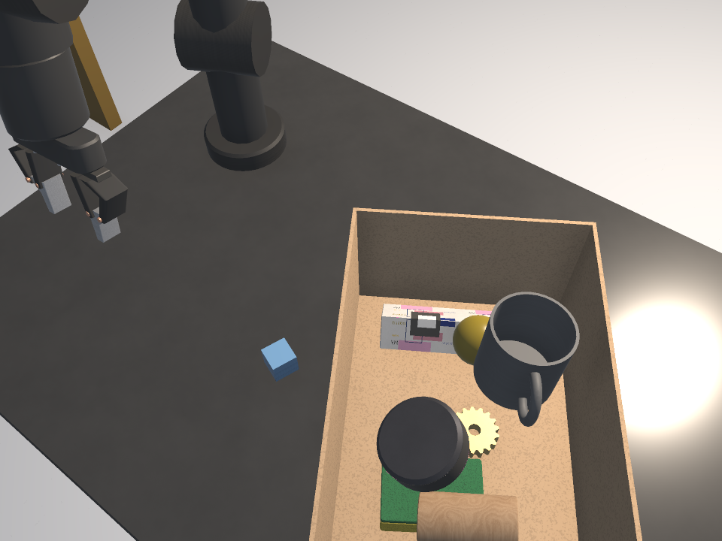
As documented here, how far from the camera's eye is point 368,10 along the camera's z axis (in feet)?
7.642

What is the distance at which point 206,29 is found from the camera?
82.6cm

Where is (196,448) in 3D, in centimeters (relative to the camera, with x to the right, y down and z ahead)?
(-18.4, 20.0, 74.3)

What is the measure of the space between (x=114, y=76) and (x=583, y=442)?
6.411 feet

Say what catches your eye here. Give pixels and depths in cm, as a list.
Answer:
- mug (530, 340): 69.7 cm
- gear (483, 430): 73.2 cm

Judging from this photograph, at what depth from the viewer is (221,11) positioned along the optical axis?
80.5cm

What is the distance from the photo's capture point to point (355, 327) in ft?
2.702

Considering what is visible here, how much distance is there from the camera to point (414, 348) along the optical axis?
775 mm

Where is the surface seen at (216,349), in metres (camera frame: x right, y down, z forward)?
(-0.177, 0.098, 0.816)

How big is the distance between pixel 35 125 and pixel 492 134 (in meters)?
1.619

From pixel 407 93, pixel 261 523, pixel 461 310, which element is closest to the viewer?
pixel 261 523

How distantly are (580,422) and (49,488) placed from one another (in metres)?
1.135

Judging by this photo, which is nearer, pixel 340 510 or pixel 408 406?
pixel 408 406

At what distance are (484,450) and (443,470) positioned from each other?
0.141m

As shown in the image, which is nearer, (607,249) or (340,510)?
(340,510)

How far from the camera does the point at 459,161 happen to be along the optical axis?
3.276 ft

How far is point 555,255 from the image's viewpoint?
0.751 meters

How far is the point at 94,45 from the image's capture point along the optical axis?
7.331 ft
